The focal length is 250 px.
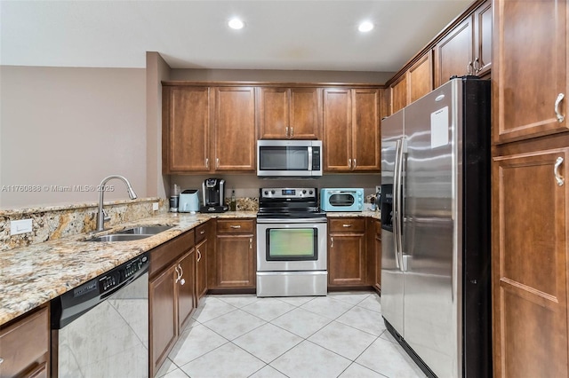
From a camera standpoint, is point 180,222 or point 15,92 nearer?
point 180,222

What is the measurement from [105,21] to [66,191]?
2.20 m

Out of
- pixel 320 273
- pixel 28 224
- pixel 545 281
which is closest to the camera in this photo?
pixel 545 281

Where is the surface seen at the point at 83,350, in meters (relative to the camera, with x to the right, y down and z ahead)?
(-0.75, 0.60, 0.94)

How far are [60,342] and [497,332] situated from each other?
1.86m

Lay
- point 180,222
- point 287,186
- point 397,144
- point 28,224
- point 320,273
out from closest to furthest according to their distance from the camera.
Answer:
point 28,224
point 397,144
point 180,222
point 320,273
point 287,186

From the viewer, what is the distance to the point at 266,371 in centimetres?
168

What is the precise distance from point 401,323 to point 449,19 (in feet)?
8.90

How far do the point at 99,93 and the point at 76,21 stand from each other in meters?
1.13

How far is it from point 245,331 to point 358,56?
3213mm

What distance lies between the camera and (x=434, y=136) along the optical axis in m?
1.51

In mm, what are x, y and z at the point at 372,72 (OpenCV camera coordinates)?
(1218, -1626, 3504)

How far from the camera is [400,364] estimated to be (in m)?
1.75

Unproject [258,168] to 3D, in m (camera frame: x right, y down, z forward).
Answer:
(-0.32, -0.26, 3.08)

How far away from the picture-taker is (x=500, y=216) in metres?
1.24

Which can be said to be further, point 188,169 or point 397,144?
point 188,169

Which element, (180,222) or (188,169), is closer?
(180,222)

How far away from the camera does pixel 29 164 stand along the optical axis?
328 cm

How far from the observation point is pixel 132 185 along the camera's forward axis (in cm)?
340

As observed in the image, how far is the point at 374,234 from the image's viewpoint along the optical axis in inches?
110

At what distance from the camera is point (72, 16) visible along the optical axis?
233 cm

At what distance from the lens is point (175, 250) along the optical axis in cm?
182

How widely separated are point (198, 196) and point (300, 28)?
2274 millimetres
